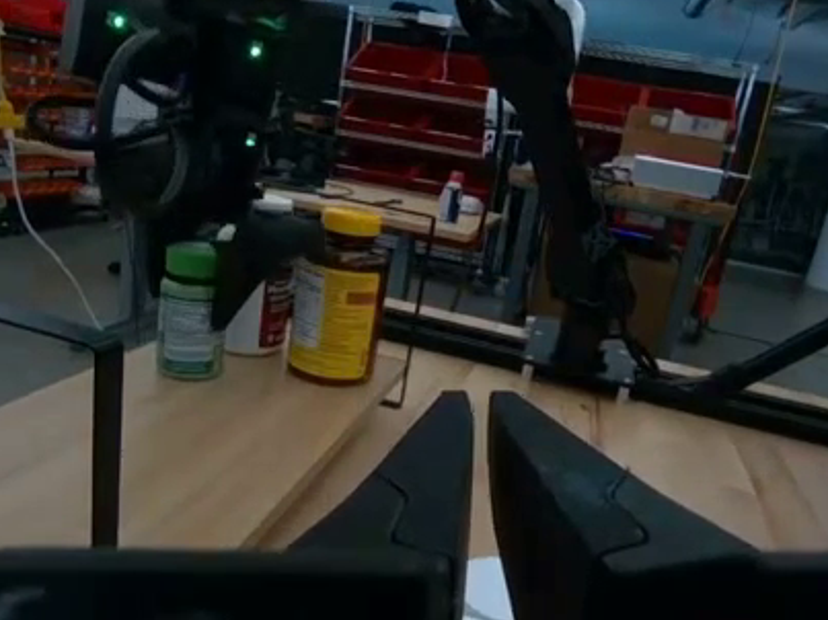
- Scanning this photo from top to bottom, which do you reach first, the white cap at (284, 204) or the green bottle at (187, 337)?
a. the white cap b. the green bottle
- a. the white cap
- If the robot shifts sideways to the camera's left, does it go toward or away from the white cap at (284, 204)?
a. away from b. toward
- b. toward
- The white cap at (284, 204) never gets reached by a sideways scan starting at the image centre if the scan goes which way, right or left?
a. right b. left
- a. right
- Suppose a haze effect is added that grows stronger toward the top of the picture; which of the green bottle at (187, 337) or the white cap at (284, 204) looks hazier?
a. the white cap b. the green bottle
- a. the white cap
